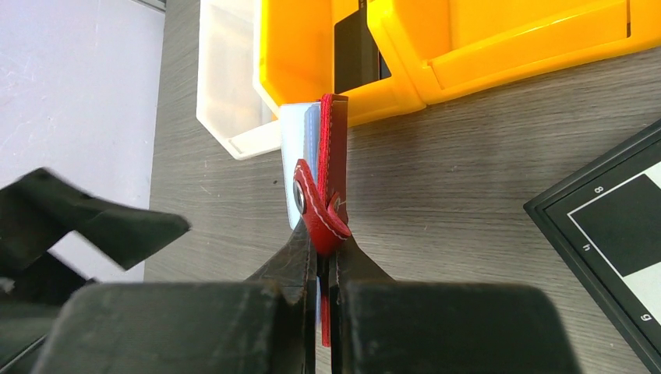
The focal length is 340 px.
Q: Estimate how far from the lens pixel column 58, row 86 is. I need it in cm. No need to be exact.
A: 63 cm
Q: I need to know: is pixel column 233, row 68 nearer the camera than pixel column 26, row 169 is? Reply YES or NO.
A: YES
Q: Of the two, pixel column 490, row 125 and pixel column 192, row 239, which one is farther back?
A: pixel column 192, row 239
Q: How much larger is the depth of pixel column 203, row 100 than that of pixel column 543, row 40? I need it in cm. No need to be exact.
A: 20 cm
Q: Please give distance of pixel column 543, row 40 from pixel column 203, row 100. I need it in cm. No need to be exact.
A: 32 cm
